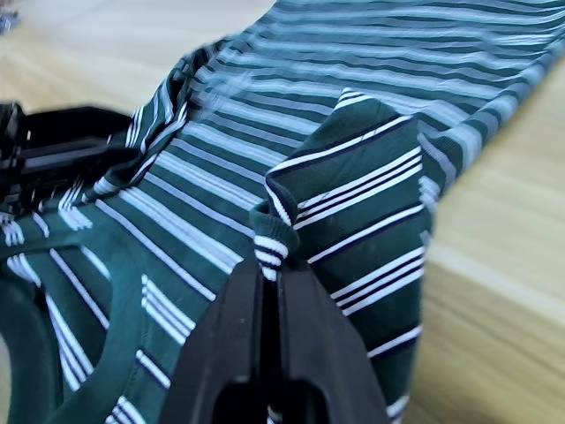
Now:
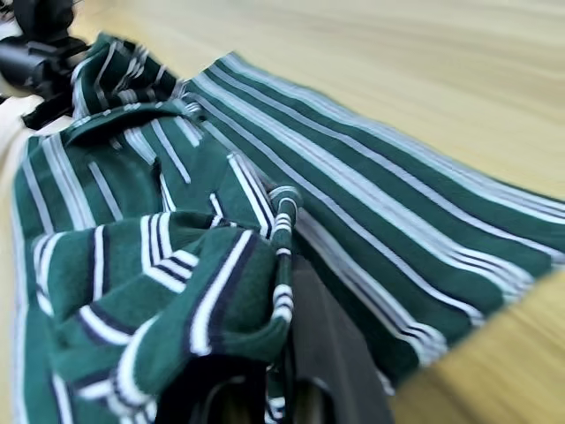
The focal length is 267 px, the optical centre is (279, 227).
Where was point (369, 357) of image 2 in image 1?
on the gripper
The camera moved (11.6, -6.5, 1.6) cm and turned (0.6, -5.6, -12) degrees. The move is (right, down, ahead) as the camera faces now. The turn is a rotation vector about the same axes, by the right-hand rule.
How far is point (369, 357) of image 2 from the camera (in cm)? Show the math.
In image 1: it moves with the camera, so can't triangulate
Estimated depth ~ 6.0 cm
